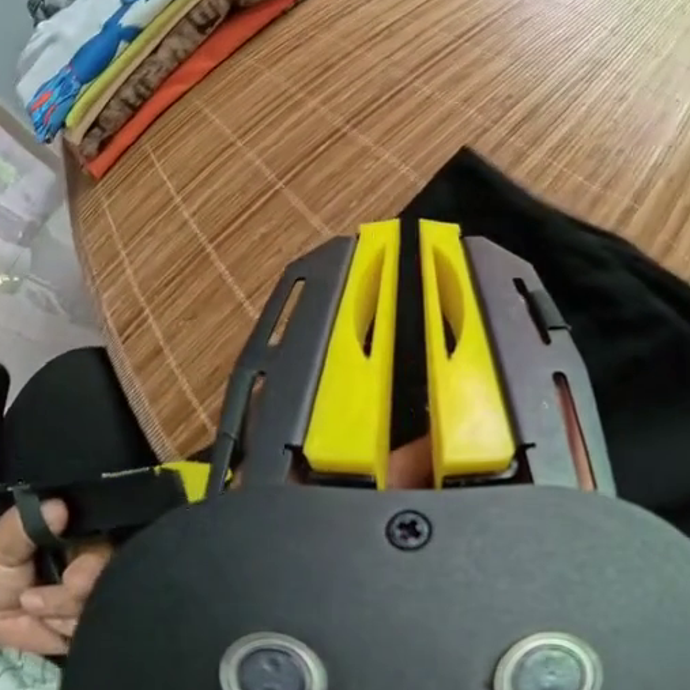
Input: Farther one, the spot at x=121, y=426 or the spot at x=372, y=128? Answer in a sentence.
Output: When the spot at x=121, y=426 and the spot at x=372, y=128 are compared by camera distance, the farther is the spot at x=121, y=426.
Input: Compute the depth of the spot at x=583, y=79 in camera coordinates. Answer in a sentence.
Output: The depth of the spot at x=583, y=79 is 22.8 centimetres.
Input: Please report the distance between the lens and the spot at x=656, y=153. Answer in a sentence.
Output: The depth at the spot at x=656, y=153 is 19.9 centimetres.
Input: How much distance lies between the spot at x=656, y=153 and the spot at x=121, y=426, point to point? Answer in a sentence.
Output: distance from the spot at x=656, y=153 to the spot at x=121, y=426 is roughly 51.3 centimetres
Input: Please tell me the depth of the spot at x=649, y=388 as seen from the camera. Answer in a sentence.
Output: Relative to the camera, the spot at x=649, y=388 sits at a depth of 15.7 centimetres.
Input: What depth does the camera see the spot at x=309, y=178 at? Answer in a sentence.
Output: The distance from the camera to the spot at x=309, y=178 is 29.4 centimetres.
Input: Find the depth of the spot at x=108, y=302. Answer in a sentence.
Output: Relative to the camera, the spot at x=108, y=302 sits at a depth of 34.0 centimetres.
